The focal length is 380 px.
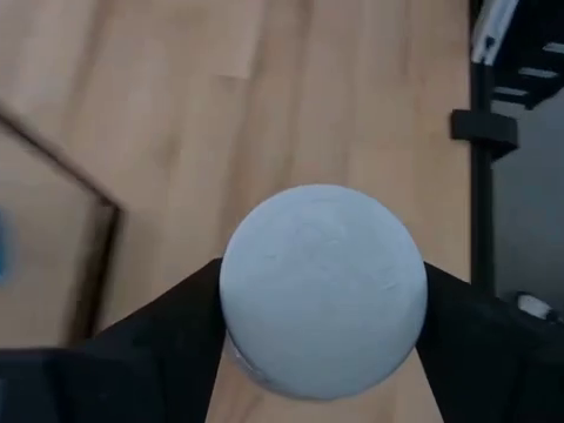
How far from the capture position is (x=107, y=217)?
0.882 ft

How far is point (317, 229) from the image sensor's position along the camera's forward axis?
0.09 metres

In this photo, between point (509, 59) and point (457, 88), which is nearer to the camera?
point (457, 88)

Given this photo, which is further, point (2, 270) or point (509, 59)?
point (509, 59)

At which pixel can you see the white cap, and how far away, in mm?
[254, 358], 87 mm

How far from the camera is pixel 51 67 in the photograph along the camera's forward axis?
1.031 ft

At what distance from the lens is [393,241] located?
9.2cm

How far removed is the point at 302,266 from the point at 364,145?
0.24 meters

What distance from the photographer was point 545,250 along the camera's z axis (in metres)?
1.19

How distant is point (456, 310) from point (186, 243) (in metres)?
0.23

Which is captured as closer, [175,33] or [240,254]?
[240,254]

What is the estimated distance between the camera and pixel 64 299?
22.5cm

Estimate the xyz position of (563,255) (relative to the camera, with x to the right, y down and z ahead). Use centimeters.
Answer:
(89.2, 14.0, 118.4)

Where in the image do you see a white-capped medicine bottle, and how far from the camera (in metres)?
(323, 288), 0.091 metres

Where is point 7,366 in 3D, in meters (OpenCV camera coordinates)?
(-0.024, 0.014, 0.033)

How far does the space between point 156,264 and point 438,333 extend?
0.767ft

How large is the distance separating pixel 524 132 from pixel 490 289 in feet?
4.17

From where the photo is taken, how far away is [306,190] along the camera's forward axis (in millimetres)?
98

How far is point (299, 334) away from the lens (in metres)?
0.09
